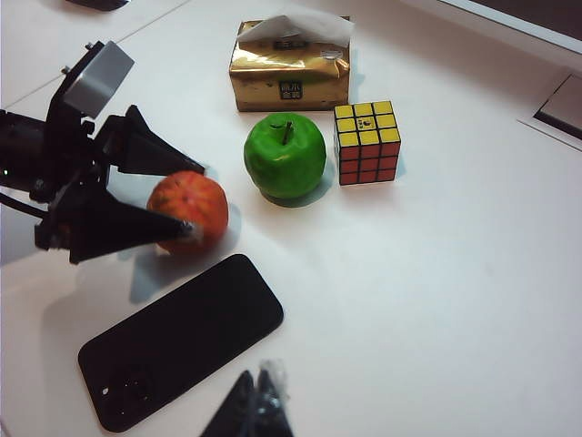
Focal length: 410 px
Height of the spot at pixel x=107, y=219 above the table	10.4 centimeters
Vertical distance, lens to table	34.6 centimeters
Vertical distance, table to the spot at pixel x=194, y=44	0.0 centimeters
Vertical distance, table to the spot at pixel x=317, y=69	5.6 centimeters
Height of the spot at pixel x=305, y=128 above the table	6.8 centimeters
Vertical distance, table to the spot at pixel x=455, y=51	0.0 centimeters
